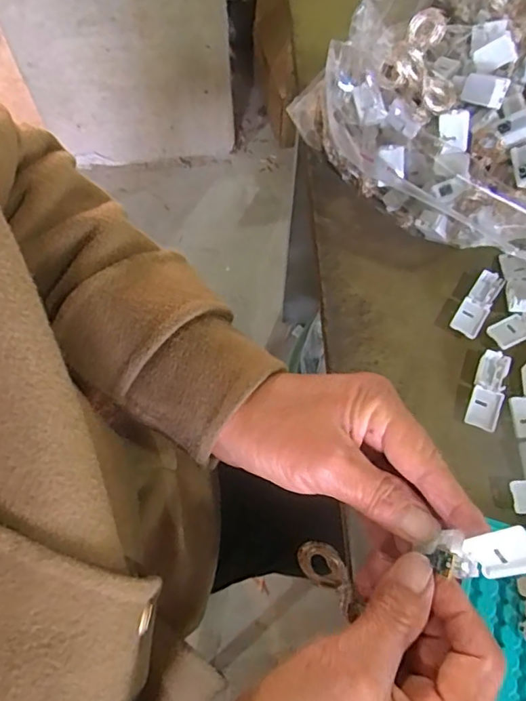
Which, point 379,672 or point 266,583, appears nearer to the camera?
point 379,672

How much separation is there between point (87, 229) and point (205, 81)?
0.997 meters

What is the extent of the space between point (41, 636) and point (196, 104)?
118.8 cm

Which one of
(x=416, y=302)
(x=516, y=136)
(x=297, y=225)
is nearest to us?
(x=516, y=136)

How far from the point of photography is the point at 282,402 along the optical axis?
24.0 cm

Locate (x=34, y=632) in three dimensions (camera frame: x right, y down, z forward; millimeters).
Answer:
(-81, 100, 187)

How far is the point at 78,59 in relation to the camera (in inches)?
42.02

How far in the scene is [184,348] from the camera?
0.254 meters

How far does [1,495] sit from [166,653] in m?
0.192

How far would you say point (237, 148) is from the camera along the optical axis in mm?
1333

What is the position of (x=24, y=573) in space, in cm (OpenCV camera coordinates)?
(-8.3, 7.8, 18.4)

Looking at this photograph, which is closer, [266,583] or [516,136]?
[516,136]

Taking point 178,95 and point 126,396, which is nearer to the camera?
point 126,396

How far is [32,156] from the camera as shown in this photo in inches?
11.26

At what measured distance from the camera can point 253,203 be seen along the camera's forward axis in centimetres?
129.7

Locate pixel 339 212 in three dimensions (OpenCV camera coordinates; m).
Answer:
(0.061, -0.110, 0.420)

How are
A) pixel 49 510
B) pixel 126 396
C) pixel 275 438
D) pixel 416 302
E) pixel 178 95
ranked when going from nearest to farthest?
pixel 49 510 < pixel 275 438 < pixel 126 396 < pixel 416 302 < pixel 178 95

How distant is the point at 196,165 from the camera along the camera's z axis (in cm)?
132.1

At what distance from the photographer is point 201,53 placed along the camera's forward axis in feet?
3.518

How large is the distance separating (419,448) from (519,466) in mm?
141

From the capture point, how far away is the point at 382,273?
39.7cm

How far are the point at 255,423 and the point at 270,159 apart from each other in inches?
47.87

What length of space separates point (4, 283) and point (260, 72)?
1.307 meters
